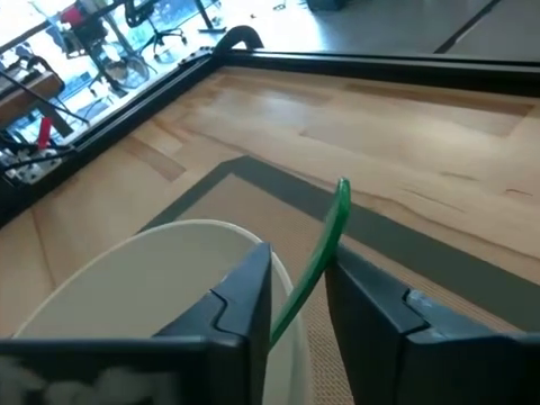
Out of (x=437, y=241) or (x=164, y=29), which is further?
(x=164, y=29)

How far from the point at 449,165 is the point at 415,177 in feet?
0.074

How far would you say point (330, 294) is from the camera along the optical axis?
0.322 feet

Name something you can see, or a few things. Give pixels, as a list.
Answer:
- green handle (331,225)

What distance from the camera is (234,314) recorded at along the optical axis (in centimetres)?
6.5

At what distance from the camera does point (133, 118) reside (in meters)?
0.532

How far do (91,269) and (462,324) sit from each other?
0.179 m

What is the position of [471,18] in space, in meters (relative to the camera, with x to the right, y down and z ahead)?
(1.155, -1.051, 2.050)

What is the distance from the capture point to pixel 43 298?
321 mm

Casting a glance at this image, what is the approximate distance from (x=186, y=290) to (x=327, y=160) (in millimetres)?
164

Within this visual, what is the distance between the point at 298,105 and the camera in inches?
15.26

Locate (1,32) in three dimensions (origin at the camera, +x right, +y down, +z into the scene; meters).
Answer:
(-2.485, -1.579, 3.324)

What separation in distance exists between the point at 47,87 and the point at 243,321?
163.3 cm

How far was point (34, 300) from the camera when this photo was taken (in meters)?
0.324

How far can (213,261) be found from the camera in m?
0.178

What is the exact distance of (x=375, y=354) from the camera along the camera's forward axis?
0.070 meters

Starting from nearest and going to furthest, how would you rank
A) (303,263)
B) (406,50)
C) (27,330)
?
1. (27,330)
2. (303,263)
3. (406,50)

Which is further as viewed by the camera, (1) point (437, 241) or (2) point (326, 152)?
(2) point (326, 152)
